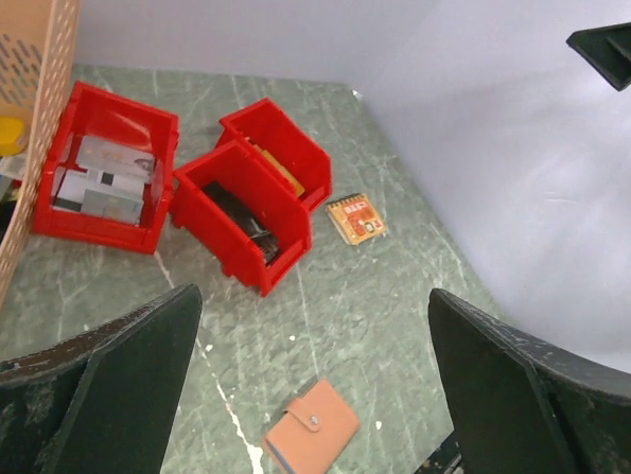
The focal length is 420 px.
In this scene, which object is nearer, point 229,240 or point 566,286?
point 229,240

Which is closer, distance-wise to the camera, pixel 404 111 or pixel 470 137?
pixel 470 137

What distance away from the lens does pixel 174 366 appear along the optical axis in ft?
0.40

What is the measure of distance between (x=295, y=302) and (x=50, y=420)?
1.674 ft

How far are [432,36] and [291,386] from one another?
0.76 metres

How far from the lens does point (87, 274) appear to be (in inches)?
17.50

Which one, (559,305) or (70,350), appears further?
(559,305)

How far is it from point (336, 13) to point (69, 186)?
55.5cm

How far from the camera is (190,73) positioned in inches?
27.85

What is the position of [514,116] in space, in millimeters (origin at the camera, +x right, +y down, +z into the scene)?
(380, -230, 787)

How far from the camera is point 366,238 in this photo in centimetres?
70.9

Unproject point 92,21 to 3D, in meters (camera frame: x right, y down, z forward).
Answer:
(-0.296, -0.286, 0.549)

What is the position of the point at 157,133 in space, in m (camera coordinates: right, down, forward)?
(-0.203, -0.133, 0.533)

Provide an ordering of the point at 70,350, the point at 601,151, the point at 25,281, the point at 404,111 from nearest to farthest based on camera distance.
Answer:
1. the point at 70,350
2. the point at 25,281
3. the point at 601,151
4. the point at 404,111

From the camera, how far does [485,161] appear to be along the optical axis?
2.766ft

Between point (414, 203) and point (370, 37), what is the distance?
35.7 cm

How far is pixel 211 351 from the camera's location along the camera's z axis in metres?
0.47

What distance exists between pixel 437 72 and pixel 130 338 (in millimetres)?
920

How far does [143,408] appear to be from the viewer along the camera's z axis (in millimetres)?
100

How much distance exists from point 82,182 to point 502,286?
0.77m

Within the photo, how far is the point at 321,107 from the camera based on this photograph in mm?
870

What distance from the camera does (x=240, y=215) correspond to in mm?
587

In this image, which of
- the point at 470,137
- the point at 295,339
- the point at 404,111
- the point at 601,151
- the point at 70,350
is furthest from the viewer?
the point at 404,111
